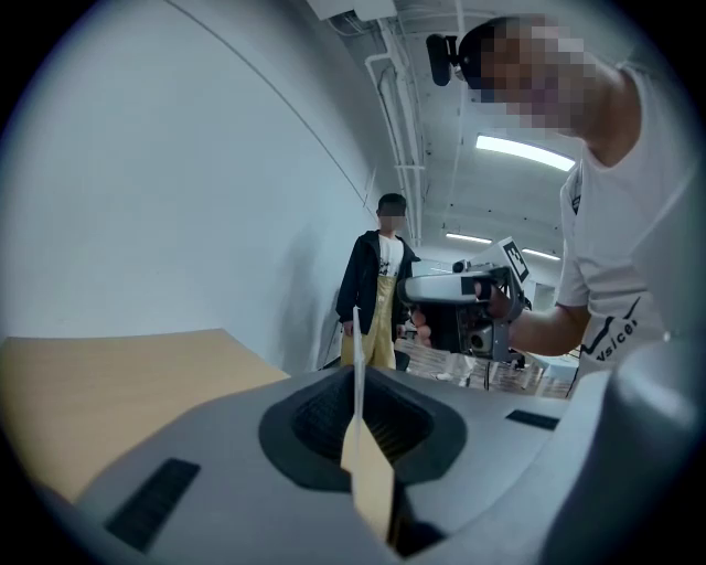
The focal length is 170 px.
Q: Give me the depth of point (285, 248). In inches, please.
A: 41.3
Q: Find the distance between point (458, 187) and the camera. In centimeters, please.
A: 325.2
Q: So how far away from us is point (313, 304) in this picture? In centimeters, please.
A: 147.1
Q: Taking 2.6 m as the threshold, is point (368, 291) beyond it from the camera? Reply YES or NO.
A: NO
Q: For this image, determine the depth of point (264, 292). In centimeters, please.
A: 95.8
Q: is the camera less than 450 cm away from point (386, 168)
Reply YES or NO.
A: YES
